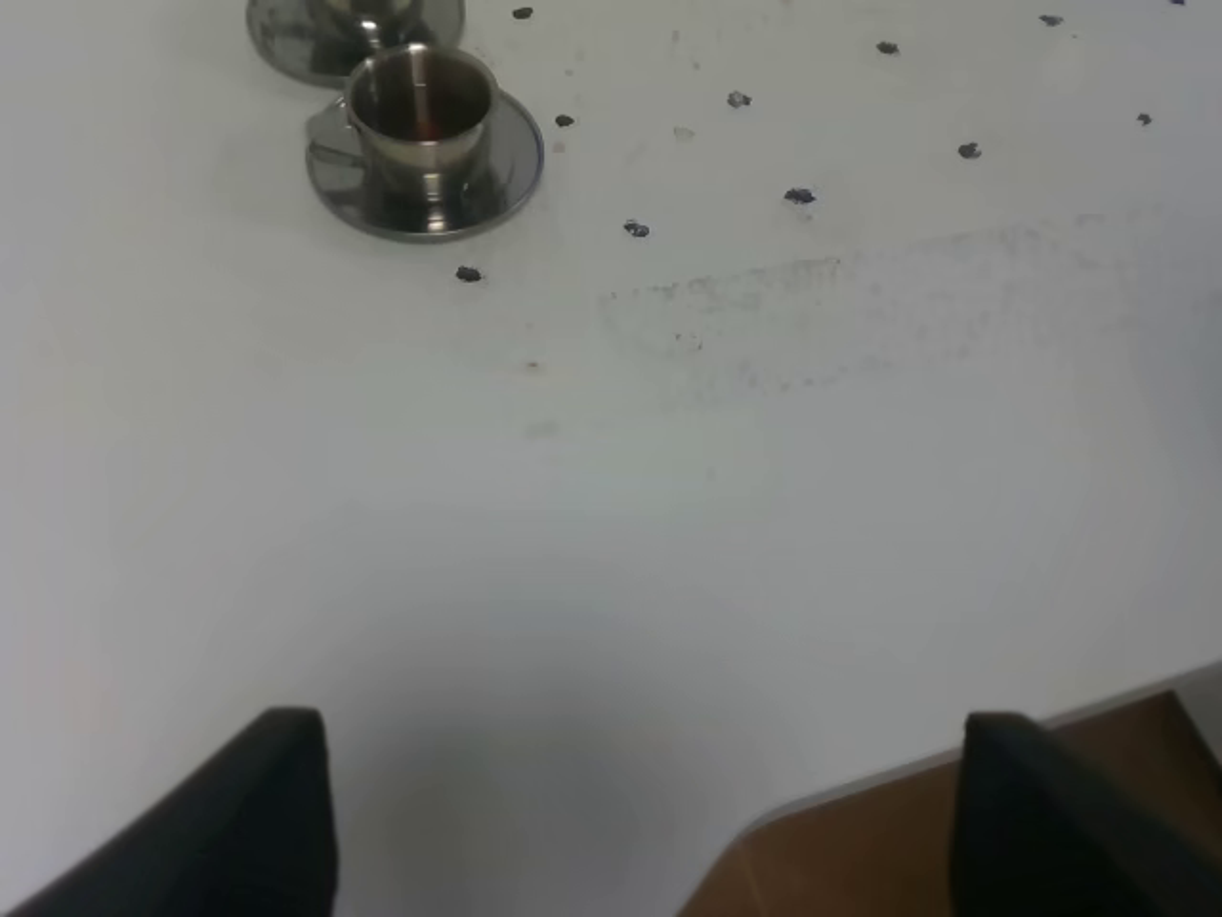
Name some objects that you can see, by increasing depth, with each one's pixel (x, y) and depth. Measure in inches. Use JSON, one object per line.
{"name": "metal saucer", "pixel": [335, 157], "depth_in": 18.1}
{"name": "metal cup", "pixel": [421, 115], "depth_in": 18.3}

